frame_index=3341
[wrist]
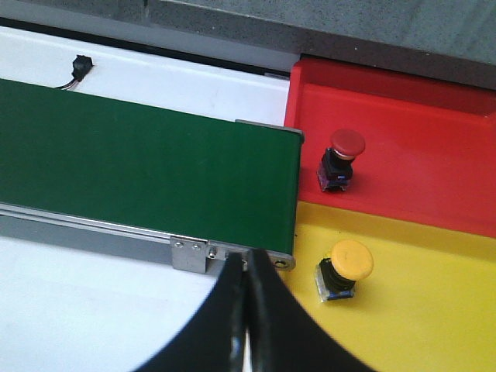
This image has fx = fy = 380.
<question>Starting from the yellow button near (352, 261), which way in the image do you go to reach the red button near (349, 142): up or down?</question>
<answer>up</answer>
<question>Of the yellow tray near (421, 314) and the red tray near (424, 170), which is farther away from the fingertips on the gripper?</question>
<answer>the red tray</answer>
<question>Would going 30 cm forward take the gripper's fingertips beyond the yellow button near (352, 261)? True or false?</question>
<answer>true</answer>
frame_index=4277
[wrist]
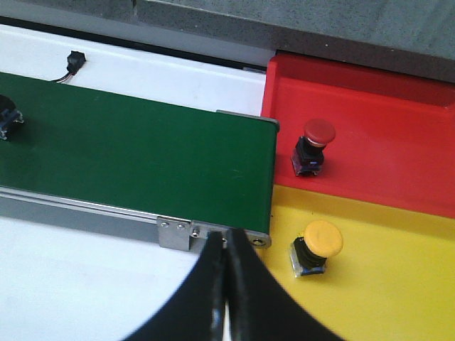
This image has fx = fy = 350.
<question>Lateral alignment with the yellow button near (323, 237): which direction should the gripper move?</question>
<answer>right</answer>
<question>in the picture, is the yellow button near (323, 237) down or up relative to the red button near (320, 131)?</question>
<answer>down</answer>
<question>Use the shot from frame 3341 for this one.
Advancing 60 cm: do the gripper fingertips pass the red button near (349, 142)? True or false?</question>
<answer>true</answer>
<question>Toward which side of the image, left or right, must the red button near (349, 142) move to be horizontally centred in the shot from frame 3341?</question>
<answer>left</answer>
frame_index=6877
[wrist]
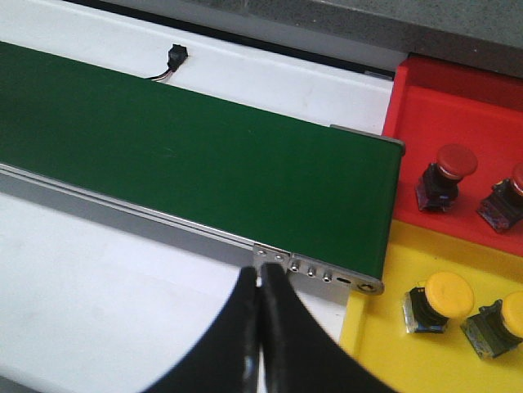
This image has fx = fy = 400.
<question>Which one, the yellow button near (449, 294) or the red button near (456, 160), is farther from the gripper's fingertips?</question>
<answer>the red button</answer>
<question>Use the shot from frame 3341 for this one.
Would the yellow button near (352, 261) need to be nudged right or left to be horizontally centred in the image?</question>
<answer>left</answer>
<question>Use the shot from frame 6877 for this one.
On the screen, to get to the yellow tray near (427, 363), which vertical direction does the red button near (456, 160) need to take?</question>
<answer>down</answer>
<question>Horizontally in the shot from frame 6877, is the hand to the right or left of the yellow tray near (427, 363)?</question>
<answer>left</answer>
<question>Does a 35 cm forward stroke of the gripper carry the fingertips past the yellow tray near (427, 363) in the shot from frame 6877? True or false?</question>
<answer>true</answer>
